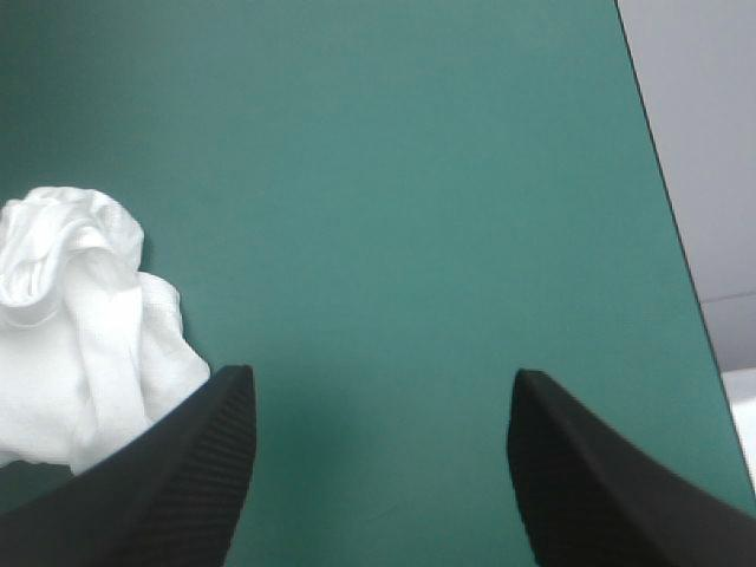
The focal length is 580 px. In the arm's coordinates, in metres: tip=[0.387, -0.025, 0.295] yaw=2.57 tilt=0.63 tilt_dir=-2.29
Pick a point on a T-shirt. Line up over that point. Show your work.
T-shirt: pixel (72, 330)
Going straight down, the gripper lands at: (334, 408)
Offset right in the picture ≈ -0.140 m
Offset up in the picture ≈ 0.038 m
Picture right, in the arm's axes = (cos(yaw), sin(yaw)) = (cos(2.57), sin(2.57)) = (-0.841, 0.541)
Picture up, in the arm's axes = (-sin(yaw), cos(yaw)) = (-0.541, -0.841)
Move = offset right × picture right + offset up × picture up = -0.140 × (-0.841, 0.541) + 0.038 × (-0.541, -0.841) = (0.097, -0.108) m
New position = tip + move = (0.387, -0.025) + (0.097, -0.108) = (0.484, -0.133) m
Distance to move = √(0.097² + (-0.108)²) = 0.145 m
Lined up before the move (within 0.02 m)? 0.145 ≥ 0.02, so no
